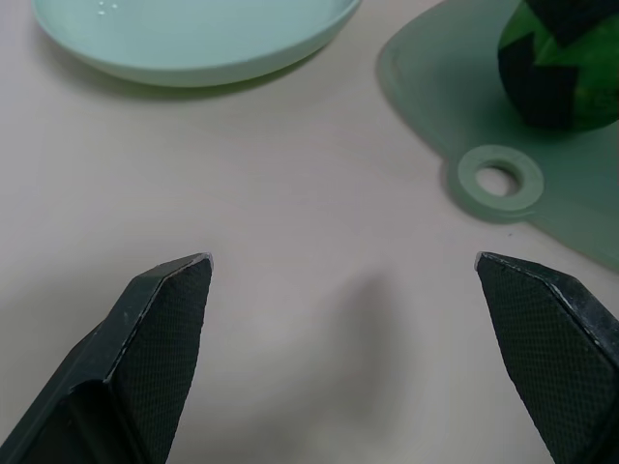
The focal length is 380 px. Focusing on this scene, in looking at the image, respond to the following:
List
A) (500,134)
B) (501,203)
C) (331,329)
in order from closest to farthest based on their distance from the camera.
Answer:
(331,329) < (501,203) < (500,134)

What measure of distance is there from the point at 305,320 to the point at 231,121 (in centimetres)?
10.9

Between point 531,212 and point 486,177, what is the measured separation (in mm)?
23

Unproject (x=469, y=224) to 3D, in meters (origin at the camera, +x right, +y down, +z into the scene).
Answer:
(0.064, -0.004, 0.153)

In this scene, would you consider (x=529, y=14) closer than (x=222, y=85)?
Yes

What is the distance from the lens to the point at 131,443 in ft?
0.198

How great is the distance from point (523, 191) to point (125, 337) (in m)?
0.156

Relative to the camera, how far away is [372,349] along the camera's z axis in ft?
0.415

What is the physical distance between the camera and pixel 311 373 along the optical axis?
0.123 m

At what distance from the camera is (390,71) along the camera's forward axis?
0.203 meters

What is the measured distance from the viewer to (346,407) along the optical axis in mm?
118

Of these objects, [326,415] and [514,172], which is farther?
[514,172]

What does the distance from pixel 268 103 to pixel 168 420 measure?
0.160 metres

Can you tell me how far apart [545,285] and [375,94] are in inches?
5.82

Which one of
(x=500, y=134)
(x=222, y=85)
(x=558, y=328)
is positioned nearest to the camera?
(x=558, y=328)

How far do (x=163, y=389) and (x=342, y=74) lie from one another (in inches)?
7.18

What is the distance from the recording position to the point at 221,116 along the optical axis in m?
0.190

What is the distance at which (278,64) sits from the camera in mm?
198

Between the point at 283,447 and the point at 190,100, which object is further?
the point at 190,100

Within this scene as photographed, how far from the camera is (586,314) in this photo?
6.5cm

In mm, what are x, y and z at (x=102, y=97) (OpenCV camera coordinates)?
(-108, -71, 197)

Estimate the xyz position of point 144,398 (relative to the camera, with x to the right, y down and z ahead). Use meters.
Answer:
(-0.028, 0.028, 0.063)

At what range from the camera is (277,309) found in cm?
13.3
